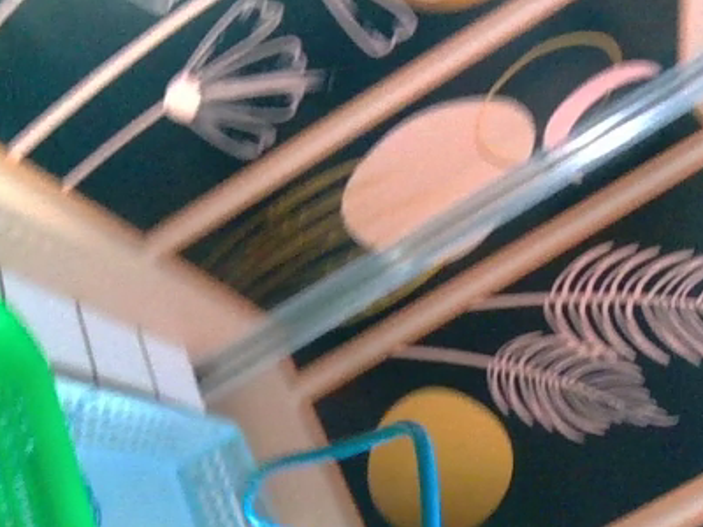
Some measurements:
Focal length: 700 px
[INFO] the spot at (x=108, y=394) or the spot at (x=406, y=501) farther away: the spot at (x=406, y=501)
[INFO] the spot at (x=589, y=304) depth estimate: 81.1cm
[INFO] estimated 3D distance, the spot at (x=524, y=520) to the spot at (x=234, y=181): 48.3cm
